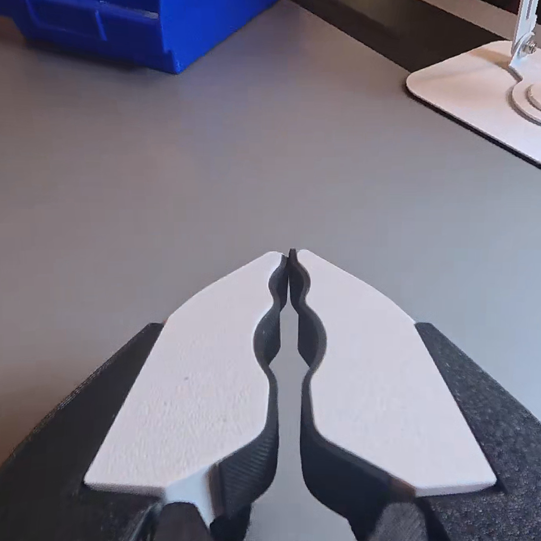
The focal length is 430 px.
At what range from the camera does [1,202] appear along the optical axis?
11.24 inches

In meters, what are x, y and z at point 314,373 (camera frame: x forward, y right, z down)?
(0.082, 0.009, 0.020)

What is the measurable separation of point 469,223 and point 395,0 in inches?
15.19

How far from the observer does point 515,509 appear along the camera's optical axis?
0.190 ft

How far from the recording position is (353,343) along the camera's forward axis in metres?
0.089

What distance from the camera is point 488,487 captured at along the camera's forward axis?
0.061 metres

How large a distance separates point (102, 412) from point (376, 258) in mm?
195

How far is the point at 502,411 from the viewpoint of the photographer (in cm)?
7.2

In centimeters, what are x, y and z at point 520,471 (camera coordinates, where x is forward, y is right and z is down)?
(6.3, 3.9, 3.1)

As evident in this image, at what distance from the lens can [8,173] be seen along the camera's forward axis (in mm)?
306

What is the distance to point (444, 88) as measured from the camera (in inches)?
14.33

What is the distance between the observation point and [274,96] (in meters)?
0.369
